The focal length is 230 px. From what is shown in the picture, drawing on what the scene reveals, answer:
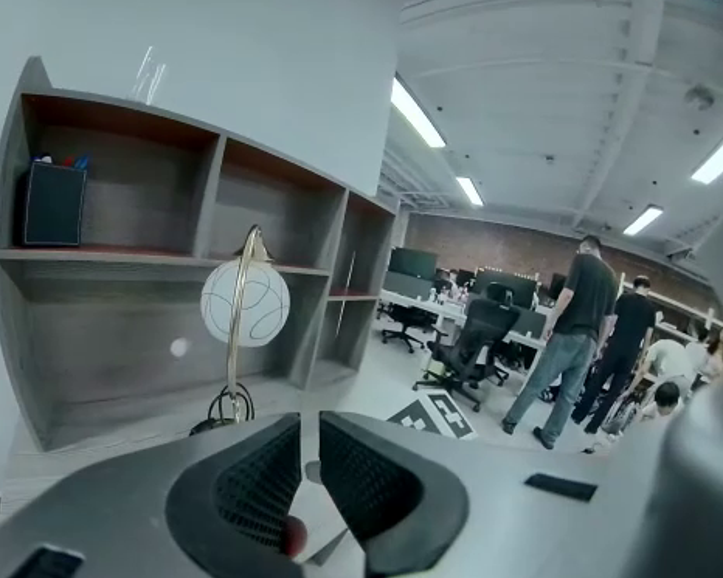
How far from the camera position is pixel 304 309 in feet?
1.917

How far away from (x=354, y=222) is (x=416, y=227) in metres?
4.472

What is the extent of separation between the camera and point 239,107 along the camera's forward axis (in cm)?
37.9

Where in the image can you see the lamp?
[244,304]

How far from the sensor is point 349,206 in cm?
68.3

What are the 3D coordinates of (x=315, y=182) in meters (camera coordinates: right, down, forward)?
(-0.095, -0.242, 0.496)

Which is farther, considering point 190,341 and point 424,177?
point 424,177

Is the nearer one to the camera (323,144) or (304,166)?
(304,166)

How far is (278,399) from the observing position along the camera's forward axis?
20.16 inches

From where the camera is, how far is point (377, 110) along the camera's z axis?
74.3 centimetres

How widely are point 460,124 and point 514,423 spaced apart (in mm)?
2976

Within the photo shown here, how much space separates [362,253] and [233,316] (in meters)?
0.608

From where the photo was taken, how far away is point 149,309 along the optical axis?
339 millimetres

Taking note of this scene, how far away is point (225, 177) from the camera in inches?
15.95

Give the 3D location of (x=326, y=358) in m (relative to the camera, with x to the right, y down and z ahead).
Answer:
(-0.120, 0.251, 0.808)

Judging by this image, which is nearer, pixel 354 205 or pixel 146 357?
pixel 146 357

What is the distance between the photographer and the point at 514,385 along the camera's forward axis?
2658 mm

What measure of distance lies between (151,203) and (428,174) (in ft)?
13.382
